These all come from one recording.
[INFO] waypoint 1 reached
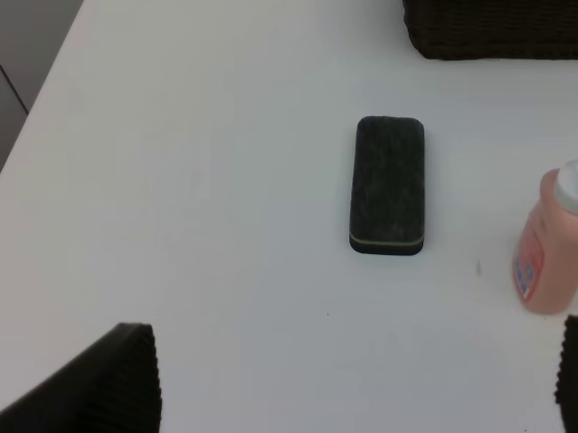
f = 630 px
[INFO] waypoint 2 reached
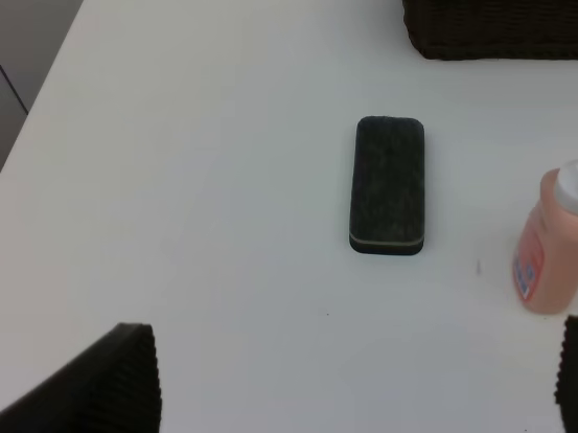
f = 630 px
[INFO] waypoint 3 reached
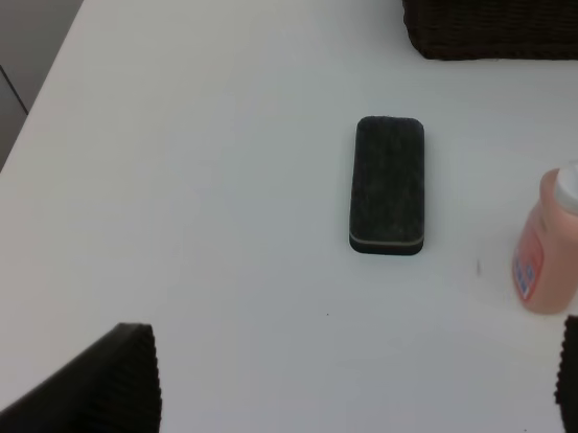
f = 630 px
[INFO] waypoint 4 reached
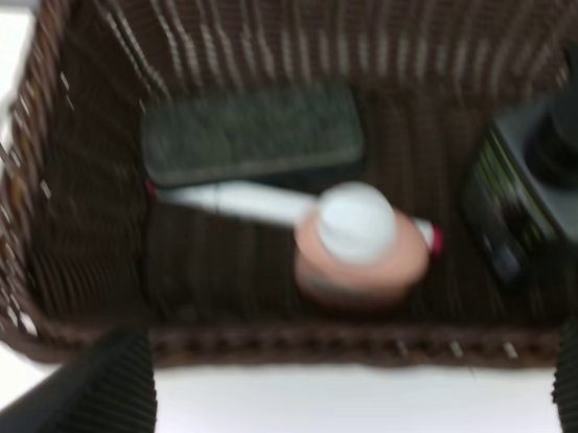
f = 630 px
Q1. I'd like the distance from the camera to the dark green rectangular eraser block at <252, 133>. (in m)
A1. 0.371

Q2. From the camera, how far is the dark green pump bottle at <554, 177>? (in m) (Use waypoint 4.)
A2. 0.265

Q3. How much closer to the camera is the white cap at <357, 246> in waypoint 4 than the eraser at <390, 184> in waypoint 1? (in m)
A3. 0.067

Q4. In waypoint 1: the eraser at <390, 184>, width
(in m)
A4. 0.043

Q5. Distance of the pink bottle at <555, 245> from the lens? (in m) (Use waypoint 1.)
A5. 0.292

